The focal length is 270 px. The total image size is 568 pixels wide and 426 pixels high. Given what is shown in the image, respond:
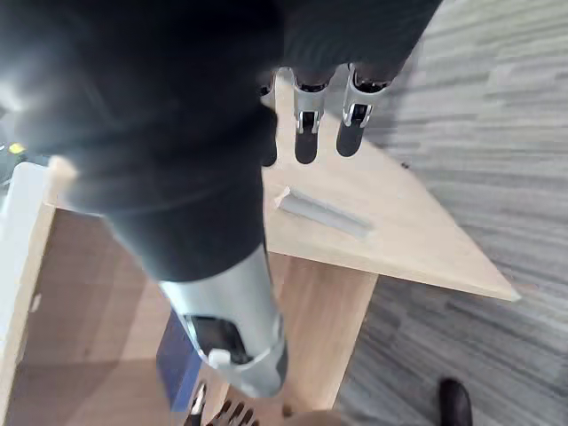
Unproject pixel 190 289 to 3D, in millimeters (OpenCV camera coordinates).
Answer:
(-21, 16, 66)

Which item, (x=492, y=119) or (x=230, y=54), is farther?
(x=492, y=119)

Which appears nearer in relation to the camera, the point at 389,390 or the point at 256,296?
the point at 256,296

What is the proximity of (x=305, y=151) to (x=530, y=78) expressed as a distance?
874mm

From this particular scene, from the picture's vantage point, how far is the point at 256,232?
0.218 feet

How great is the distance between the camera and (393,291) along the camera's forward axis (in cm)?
80.4

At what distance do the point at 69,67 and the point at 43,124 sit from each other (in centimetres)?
1.3

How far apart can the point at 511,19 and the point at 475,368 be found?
95.4 cm

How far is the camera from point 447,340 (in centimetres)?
68.3

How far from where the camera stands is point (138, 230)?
5.4 centimetres

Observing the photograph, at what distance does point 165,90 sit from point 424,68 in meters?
1.142

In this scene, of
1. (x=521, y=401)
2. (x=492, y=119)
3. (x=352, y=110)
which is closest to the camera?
(x=352, y=110)

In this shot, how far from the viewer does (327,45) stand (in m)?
0.064

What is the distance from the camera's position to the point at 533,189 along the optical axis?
63.1cm

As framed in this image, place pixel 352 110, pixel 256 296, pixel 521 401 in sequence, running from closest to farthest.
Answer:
pixel 256 296, pixel 352 110, pixel 521 401

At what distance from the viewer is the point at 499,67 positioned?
744mm

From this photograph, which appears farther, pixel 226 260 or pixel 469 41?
pixel 469 41

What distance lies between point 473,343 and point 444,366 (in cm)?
9.2

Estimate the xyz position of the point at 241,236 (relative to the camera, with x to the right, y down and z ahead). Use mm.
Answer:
(-8, 3, 63)

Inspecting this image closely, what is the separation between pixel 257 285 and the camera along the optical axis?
74 millimetres

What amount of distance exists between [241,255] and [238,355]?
0.035 m

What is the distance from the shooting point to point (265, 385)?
9.5 cm

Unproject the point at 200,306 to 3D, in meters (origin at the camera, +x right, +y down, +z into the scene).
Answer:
(-0.019, 0.022, 0.070)
